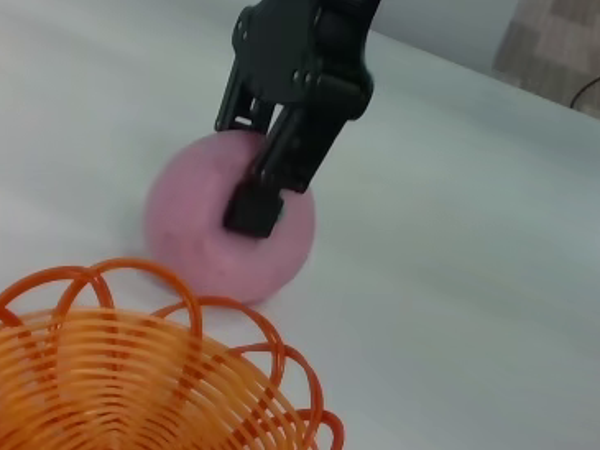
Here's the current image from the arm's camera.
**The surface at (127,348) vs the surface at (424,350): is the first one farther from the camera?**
no

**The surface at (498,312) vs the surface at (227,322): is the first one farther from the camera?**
yes

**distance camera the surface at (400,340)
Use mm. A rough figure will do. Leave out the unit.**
395

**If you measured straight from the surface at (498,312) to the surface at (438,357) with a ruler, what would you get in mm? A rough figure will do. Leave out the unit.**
57

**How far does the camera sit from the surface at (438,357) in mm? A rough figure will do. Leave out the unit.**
393

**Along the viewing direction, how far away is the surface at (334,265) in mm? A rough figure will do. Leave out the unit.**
432

